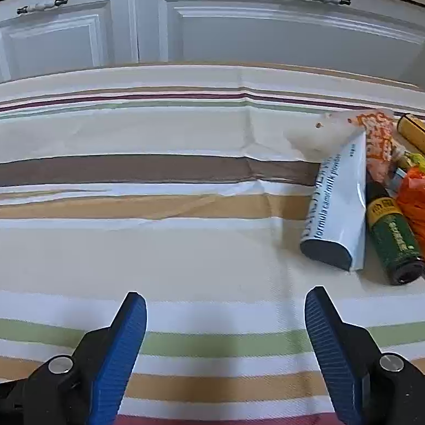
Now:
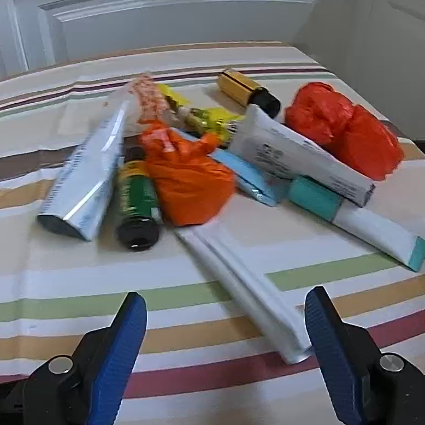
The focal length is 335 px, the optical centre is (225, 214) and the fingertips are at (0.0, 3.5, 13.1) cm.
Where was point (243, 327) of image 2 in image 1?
out of view
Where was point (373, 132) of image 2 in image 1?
out of view
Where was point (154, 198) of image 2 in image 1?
[415, 237]
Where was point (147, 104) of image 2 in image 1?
[372, 138]
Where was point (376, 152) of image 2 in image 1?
out of view
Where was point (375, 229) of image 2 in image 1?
out of view
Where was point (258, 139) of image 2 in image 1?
out of view
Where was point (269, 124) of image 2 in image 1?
out of view
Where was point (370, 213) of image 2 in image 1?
out of view
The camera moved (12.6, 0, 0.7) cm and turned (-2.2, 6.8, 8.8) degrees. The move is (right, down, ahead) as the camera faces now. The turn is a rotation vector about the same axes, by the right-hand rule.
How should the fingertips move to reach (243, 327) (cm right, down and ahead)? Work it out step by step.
In image 1: out of view, so can't triangulate
Estimated depth ~ 14.2 cm
Right of the camera ~ 0.8 cm
Down from the camera ~ 5.0 cm
Offset = (right, down, depth) - fingertips = (0.8, 5.0, 14.2) - (0.0, 3.5, 13.1) = (0.8, 1.5, 1.1) cm
If I closed now, would that point be between the fingertips? maybe
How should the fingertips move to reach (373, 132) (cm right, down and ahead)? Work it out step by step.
In image 1: out of view, so can't triangulate
Estimated depth ~ 18.9 cm
Right of the camera ~ 9.2 cm
Down from the camera ~ -5.1 cm
Offset = (right, down, depth) - fingertips = (9.2, -5.1, 18.9) - (0.0, 3.5, 13.1) = (9.2, -8.6, 5.8) cm
If I closed now, would that point be between the fingertips? no
